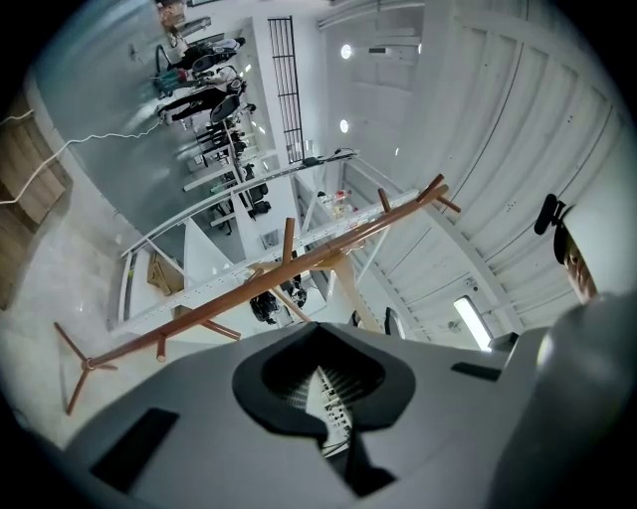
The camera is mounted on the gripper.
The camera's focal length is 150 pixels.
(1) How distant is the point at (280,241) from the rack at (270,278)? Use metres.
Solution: Roughly 0.998 metres.
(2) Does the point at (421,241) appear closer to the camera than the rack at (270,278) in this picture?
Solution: No.
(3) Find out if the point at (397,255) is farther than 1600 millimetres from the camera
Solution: Yes.
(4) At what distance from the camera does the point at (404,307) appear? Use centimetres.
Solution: Roughly 271.2 centimetres.
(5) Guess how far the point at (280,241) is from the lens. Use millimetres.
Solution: Roughly 1231 millimetres.
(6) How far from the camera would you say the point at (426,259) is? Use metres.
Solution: Roughly 1.906 metres.
